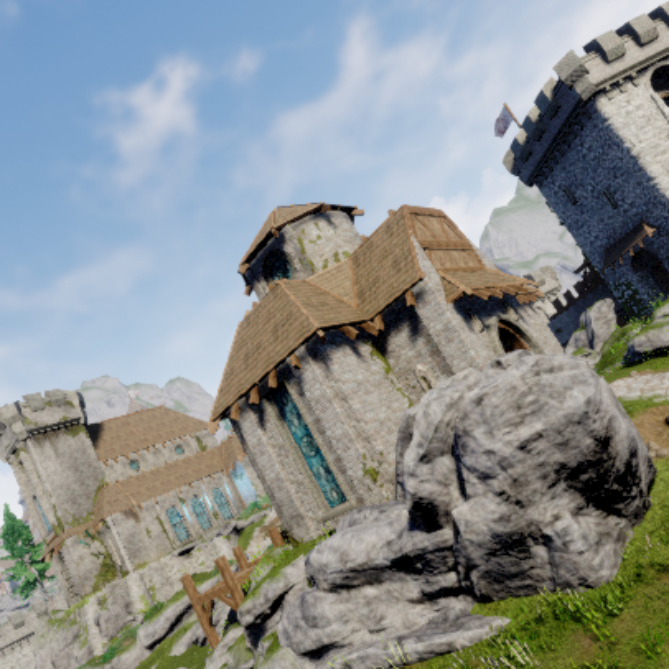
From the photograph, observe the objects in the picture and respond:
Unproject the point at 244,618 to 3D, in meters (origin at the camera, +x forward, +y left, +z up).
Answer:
(16.40, 2.98, -9.41)

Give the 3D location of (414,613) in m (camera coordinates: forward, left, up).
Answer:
(13.54, -2.09, -7.45)

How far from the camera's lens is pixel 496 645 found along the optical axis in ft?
38.4

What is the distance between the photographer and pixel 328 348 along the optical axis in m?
17.6

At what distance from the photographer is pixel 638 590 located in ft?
36.6

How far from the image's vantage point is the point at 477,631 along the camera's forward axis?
1213 cm

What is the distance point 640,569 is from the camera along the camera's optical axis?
1165 centimetres

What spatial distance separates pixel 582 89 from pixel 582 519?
34.0 m

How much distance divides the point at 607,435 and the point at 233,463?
50346mm

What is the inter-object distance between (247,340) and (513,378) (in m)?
11.7

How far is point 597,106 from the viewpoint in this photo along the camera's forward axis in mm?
37672

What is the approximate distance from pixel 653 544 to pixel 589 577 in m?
1.63

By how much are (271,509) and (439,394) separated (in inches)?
1776

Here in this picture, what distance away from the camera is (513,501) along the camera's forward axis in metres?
11.7

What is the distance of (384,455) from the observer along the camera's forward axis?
1649cm

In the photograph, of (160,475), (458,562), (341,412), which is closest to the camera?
(458,562)

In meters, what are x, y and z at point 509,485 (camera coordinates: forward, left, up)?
(11.71, -3.84, -3.39)

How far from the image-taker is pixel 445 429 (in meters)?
12.5

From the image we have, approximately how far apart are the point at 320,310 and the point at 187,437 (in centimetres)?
4785

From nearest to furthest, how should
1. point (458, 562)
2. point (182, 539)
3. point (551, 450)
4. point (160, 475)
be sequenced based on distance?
point (551, 450), point (458, 562), point (182, 539), point (160, 475)

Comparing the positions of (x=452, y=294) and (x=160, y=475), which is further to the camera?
(x=160, y=475)

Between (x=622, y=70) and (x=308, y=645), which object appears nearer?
(x=308, y=645)

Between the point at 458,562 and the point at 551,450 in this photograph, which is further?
the point at 458,562
